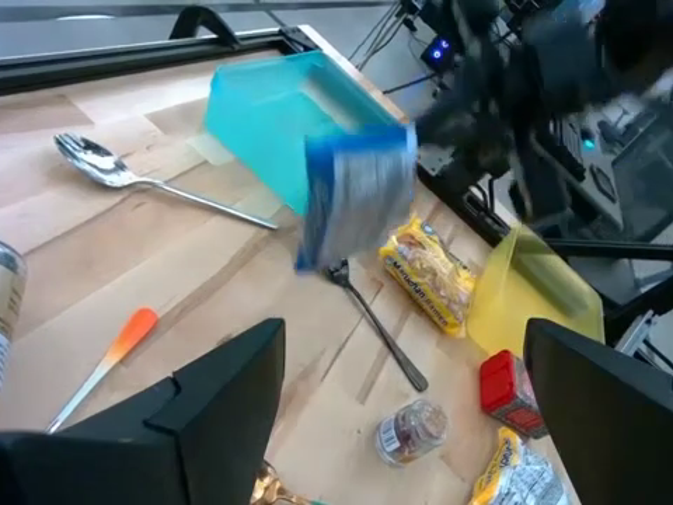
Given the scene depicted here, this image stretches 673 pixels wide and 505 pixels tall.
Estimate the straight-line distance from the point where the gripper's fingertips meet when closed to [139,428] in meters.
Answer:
0.065

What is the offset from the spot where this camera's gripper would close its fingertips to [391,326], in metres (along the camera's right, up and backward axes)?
(0.043, -0.059, -0.380)

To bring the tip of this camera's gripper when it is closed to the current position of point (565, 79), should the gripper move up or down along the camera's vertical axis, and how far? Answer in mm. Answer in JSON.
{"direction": "up", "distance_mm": 138}

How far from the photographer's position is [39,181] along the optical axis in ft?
1.204

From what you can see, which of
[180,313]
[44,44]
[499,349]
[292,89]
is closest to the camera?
[180,313]

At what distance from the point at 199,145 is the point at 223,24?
0.219 m

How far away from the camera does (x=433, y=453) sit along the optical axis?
1.349 ft

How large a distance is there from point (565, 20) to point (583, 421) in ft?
0.936

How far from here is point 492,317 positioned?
523 millimetres

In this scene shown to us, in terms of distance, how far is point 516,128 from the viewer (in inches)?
12.71

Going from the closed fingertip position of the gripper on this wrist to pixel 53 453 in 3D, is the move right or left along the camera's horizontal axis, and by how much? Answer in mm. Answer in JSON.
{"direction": "left", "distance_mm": 41}

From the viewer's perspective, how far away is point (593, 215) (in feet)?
3.601

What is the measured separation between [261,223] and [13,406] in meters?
0.257

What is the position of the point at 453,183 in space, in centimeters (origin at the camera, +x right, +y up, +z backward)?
(19.4, 11.4, -73.9)

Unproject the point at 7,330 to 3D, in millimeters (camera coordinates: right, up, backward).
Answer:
(-175, -42, -253)

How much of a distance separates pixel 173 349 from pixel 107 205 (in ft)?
0.452

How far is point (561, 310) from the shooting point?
0.724 metres

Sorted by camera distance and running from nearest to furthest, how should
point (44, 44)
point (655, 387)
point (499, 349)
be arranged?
point (655, 387)
point (499, 349)
point (44, 44)

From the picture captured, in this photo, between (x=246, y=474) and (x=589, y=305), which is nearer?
(x=246, y=474)

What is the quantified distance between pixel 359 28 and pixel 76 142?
12.532 feet

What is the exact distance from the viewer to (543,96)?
1.015ft

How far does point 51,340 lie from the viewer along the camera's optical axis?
0.988ft

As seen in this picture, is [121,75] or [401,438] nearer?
[401,438]

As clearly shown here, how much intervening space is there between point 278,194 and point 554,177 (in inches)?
11.80

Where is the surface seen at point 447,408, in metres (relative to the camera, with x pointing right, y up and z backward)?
(0.115, -0.160, -0.456)

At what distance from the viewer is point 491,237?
2.454ft

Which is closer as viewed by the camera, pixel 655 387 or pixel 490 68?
pixel 655 387
